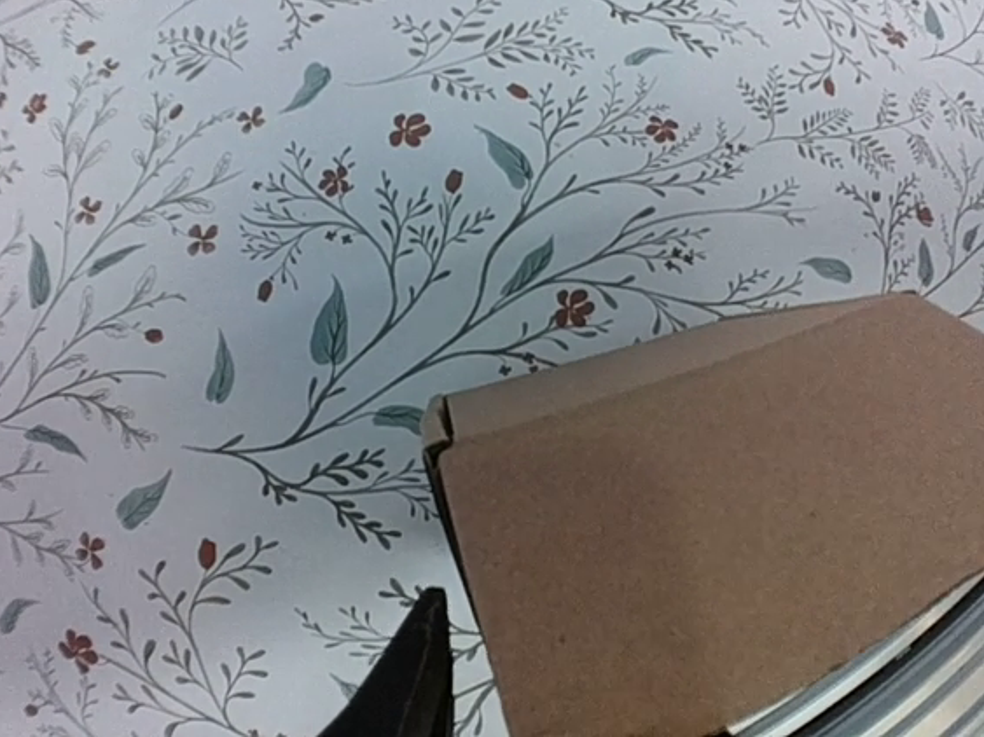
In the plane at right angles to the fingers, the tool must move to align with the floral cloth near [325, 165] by 8 cm to the left and 5 cm up.
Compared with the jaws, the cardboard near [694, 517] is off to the right.
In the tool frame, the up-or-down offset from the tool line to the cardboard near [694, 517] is 3 cm up.
